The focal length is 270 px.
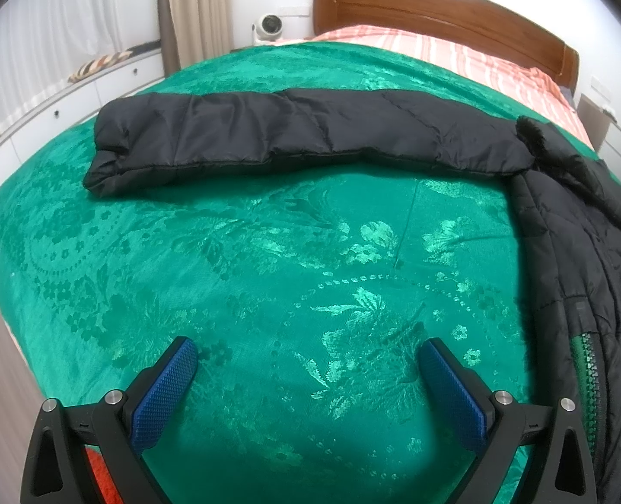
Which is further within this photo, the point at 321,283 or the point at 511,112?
the point at 511,112

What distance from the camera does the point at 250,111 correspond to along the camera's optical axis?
0.683 feet

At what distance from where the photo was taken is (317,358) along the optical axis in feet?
0.358

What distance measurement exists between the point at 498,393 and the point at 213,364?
0.113 m

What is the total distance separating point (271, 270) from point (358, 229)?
59 millimetres

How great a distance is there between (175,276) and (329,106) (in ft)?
0.636

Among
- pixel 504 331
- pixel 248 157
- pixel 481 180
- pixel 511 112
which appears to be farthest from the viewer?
pixel 511 112

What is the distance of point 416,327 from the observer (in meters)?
0.120

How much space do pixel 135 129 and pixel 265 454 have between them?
0.249 metres

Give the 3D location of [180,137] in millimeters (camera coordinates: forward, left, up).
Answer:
(171, 97, 87)

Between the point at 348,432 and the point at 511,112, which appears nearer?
the point at 348,432

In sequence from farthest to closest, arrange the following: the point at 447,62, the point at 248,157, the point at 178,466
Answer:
1. the point at 447,62
2. the point at 248,157
3. the point at 178,466

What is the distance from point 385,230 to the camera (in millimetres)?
160

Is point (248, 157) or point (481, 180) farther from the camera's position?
point (481, 180)

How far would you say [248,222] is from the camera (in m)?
0.162

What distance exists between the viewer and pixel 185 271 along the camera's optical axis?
0.136 meters

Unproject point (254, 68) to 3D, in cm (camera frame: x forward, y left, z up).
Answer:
(43.6, 11.0, 37.0)

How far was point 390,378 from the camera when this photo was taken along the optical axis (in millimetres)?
104

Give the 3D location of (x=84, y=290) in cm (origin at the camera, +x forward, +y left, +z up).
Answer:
(12.1, 14.1, -2.3)

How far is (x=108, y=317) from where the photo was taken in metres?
0.113

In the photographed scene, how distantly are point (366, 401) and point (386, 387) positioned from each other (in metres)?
0.011

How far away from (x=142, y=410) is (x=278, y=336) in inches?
2.69

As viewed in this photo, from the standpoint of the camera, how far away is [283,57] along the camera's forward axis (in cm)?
51.2
